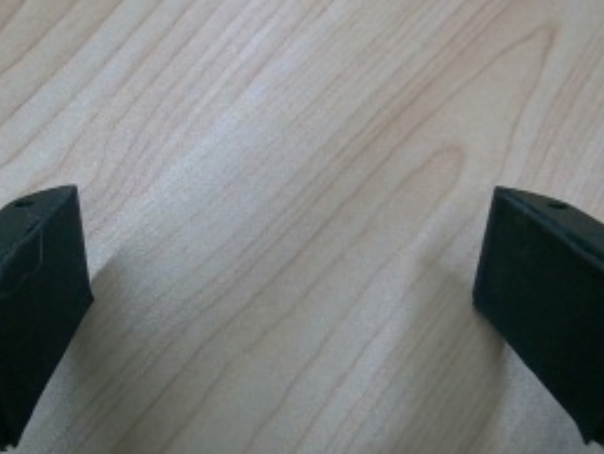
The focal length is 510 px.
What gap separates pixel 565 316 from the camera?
0.256ft

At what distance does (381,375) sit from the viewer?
100mm

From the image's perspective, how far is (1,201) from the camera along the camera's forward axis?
0.11 meters

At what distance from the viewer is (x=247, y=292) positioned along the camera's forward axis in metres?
0.10

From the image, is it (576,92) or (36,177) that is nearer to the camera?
(36,177)

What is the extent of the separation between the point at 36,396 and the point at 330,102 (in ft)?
0.29

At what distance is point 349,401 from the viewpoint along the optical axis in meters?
0.10

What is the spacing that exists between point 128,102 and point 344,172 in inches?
2.13

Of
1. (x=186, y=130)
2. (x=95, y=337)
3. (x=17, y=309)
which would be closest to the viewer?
(x=17, y=309)

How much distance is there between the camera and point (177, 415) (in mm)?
93

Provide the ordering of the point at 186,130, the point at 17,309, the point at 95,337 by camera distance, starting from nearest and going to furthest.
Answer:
the point at 17,309 < the point at 95,337 < the point at 186,130

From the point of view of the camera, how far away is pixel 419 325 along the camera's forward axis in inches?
4.14

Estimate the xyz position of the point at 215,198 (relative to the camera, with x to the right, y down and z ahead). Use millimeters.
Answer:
(-19, -6, 112)

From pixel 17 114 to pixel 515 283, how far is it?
0.11 m

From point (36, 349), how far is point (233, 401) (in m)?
0.04

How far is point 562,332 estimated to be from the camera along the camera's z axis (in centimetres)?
7.9

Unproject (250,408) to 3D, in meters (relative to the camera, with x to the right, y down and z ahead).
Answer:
(-0.010, 0.034, 0.095)

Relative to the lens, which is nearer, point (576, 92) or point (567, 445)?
point (567, 445)

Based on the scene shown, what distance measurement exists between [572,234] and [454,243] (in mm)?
37

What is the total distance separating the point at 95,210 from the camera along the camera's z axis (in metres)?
0.11

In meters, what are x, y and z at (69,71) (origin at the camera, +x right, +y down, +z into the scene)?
(-0.058, -0.038, 0.121)

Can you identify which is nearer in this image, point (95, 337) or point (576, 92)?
point (95, 337)

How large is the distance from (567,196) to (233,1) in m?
0.10
